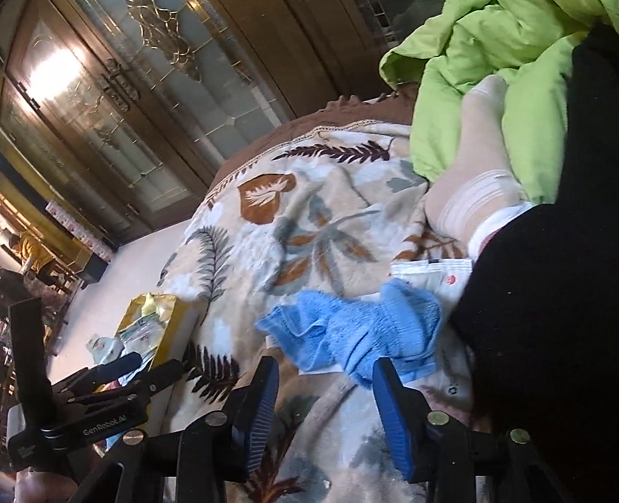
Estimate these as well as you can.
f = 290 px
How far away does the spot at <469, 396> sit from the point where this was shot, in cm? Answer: Looks like 16.4 cm.
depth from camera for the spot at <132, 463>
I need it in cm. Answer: Approximately 5.0 cm.
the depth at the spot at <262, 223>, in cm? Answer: Looks like 41.6 cm.
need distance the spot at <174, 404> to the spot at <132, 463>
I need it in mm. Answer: I'd say 307 mm.
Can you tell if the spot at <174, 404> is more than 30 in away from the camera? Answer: no
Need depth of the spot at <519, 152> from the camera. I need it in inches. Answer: Roughly 7.7 in from the viewpoint.
